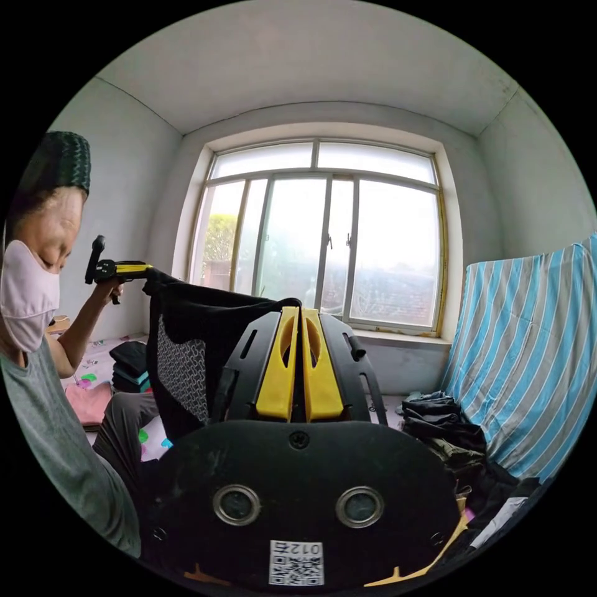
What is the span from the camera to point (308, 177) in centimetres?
145.6

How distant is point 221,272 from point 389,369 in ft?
5.997

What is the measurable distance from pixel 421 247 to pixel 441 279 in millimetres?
347

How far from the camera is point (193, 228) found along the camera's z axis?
171.7cm

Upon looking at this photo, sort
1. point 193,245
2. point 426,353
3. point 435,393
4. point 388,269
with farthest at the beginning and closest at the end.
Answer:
point 193,245
point 388,269
point 426,353
point 435,393

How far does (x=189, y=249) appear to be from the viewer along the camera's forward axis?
1732 millimetres

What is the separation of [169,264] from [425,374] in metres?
2.627

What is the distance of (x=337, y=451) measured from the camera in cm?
4.0

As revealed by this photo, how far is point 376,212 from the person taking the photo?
1363 mm

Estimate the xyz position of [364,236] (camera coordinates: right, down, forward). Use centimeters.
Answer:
(58.9, -59.8, 140.7)

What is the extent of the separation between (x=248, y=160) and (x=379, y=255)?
71.35 inches

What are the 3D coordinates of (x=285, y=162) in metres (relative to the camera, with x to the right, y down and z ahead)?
(-0.129, -1.499, 1.500)

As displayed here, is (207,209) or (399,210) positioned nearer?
(399,210)

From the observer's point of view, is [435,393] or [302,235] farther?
[302,235]

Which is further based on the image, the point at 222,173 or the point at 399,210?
the point at 222,173

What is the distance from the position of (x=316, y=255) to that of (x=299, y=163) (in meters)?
1.028

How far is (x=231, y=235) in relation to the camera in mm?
1674

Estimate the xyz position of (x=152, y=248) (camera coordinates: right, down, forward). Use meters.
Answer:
(-1.708, -0.656, 1.579)

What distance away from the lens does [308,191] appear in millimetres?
1475

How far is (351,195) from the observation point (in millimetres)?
1393

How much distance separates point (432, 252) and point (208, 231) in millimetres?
2330

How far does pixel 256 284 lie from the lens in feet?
5.278

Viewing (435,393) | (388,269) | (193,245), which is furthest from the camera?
(193,245)
